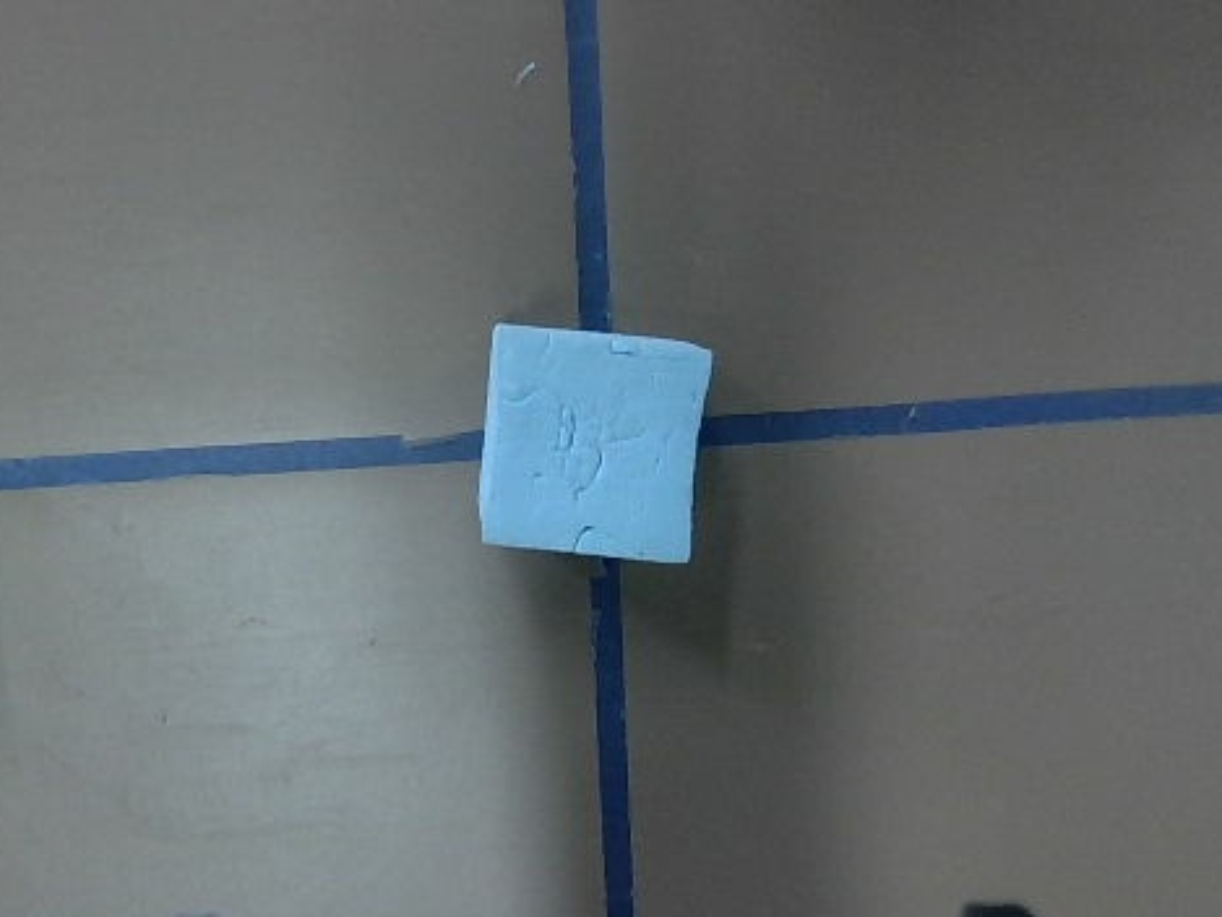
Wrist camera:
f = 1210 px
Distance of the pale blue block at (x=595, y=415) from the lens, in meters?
approximately 0.331 meters
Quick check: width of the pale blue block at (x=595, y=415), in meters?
approximately 0.057 meters
